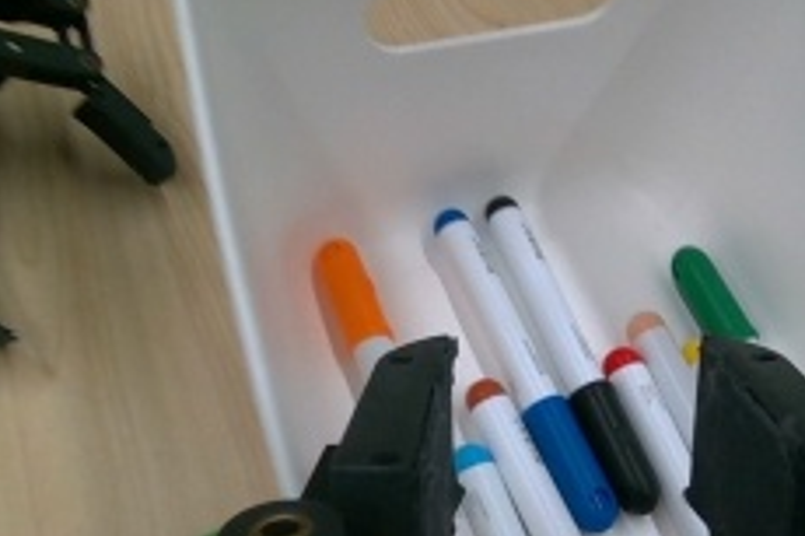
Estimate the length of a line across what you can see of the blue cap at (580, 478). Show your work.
Real size ≈ 4.6 cm
Edge pixels: (541, 400), (604, 526)
Size in the image = √((604 − 541)² + (526 − 400)²) = 141 px
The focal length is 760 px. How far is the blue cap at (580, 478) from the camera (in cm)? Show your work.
Depth = focal length × real size / size in the image = 760 × 4.6 / 141 = 24.8 cm
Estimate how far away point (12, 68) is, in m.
0.263
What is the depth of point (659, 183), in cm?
30.9
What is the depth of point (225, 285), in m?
0.291
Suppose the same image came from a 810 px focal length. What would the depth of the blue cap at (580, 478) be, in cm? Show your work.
Depth = focal length × real size / size in the image = 810 × 4.6 / 141 = 26.4 cm
